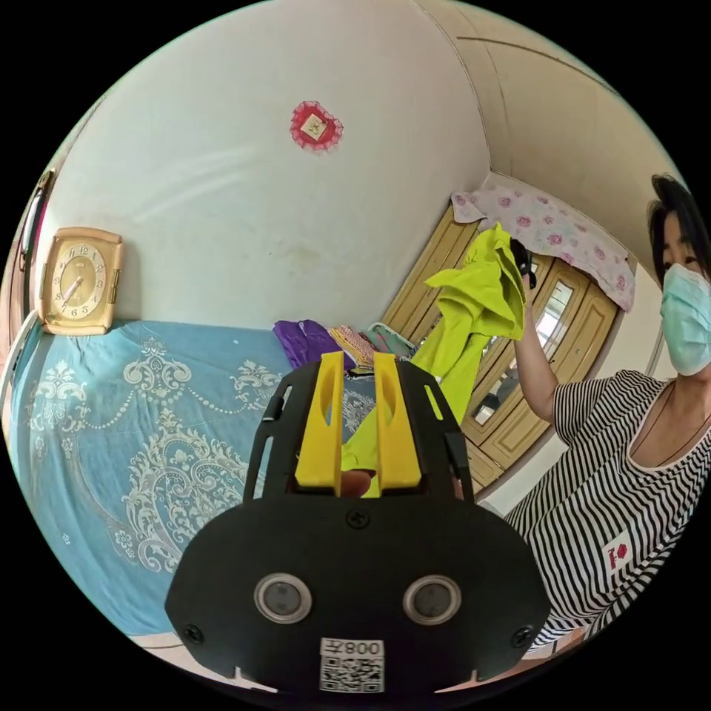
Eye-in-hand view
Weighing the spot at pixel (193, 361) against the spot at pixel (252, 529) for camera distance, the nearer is the spot at pixel (252, 529).
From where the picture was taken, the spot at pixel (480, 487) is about 1.83m away.
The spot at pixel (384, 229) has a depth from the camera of 1.40m.
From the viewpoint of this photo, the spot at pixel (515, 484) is 1.49m away.
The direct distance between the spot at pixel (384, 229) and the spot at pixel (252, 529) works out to 1.74m.
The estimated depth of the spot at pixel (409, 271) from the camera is 1.93m.
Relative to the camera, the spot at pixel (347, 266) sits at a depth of 1.42m.
